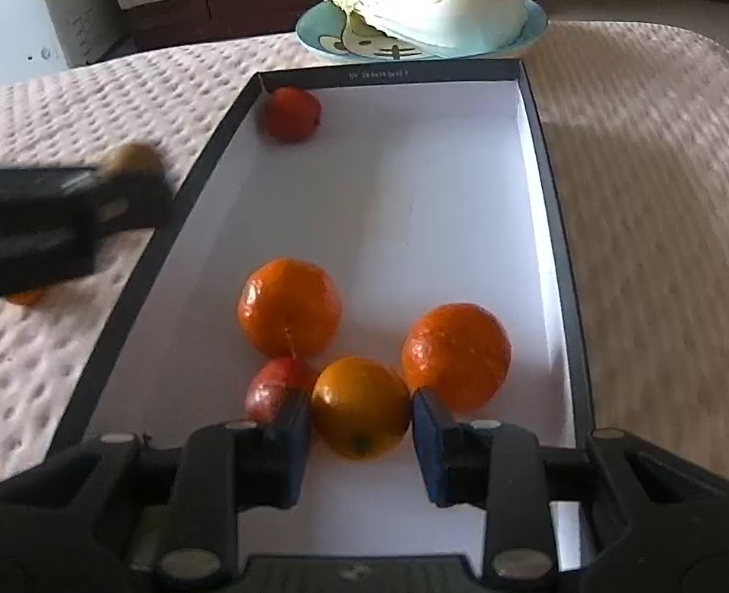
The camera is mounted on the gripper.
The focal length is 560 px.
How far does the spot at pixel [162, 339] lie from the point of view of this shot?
About 24.1 centimeters from the camera.
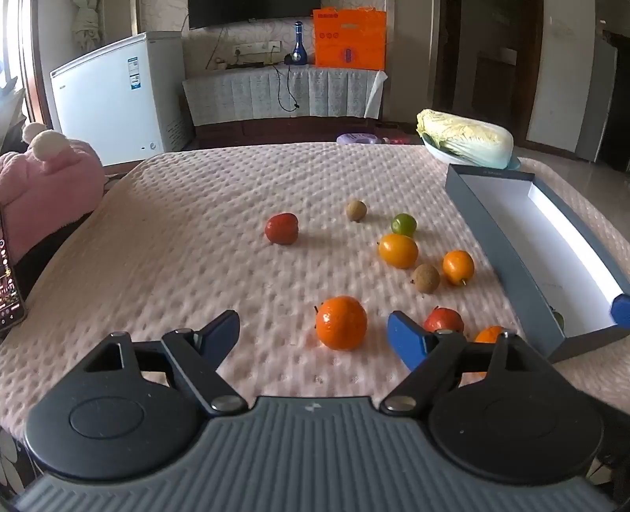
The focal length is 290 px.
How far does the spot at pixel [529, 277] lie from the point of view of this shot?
About 20.6 centimeters from the camera.
